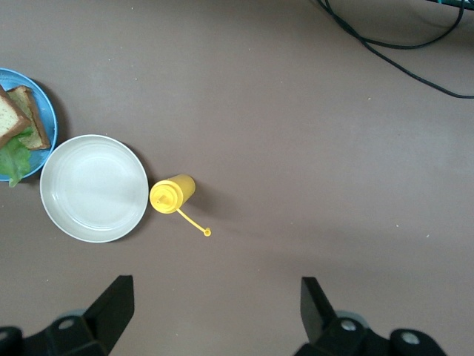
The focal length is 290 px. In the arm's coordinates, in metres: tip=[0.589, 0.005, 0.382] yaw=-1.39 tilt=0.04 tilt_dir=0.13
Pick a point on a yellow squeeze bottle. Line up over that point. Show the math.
Yellow squeeze bottle: pixel (170, 193)
Going straight down, the gripper lands at: (231, 195)
Gap right in the picture ≈ -0.080 m
Gap up in the picture ≈ 0.025 m
Picture right, in the arm's axes = (cos(yaw), sin(yaw)) = (cos(-1.39), sin(-1.39)) = (0.180, -0.984)
Picture up, in the arm's axes = (-sin(yaw), cos(yaw)) = (0.984, 0.180)
Move = gap right × picture right + gap up × picture up = -0.080 × (0.180, -0.984) + 0.025 × (0.984, 0.180) = (0.010, 0.083) m
Goal = tip + move = (0.589, 0.005) + (0.010, 0.083) = (0.599, 0.088) m
Length of the move = √(0.010² + 0.083²) = 0.084 m
Lined up before moving (within 0.02 m)? 0.084 ≥ 0.02, so no
